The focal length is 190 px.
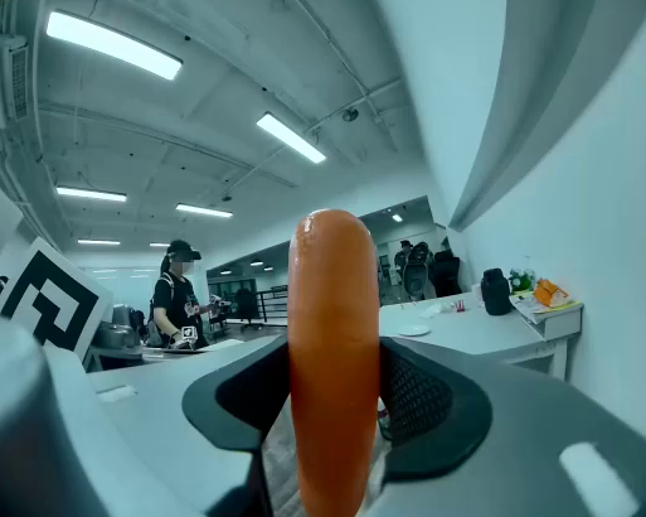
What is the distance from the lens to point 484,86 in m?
0.313

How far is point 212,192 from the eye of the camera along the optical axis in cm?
406.6

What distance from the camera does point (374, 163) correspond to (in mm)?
3319

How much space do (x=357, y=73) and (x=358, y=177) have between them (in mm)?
2111

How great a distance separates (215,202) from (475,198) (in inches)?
210.54

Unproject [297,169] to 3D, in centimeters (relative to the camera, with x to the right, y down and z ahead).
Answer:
(-52.9, -179.1, 358.5)

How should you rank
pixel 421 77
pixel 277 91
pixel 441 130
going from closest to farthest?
pixel 421 77 < pixel 441 130 < pixel 277 91

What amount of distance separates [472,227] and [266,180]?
398.9 cm

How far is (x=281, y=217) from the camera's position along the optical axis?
180.01 inches

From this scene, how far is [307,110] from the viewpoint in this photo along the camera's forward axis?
2.026 meters

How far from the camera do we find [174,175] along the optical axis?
3.126 m

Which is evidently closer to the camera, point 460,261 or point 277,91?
point 277,91

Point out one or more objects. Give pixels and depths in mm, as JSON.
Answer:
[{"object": "sausage", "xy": [335, 380], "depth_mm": 80}]

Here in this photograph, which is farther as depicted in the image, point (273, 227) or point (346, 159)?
point (273, 227)

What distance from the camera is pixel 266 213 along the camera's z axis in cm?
485.4

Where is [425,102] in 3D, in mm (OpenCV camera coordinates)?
(816, -1244, 1111)

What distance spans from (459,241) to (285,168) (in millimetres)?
3384

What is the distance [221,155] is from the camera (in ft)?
8.782
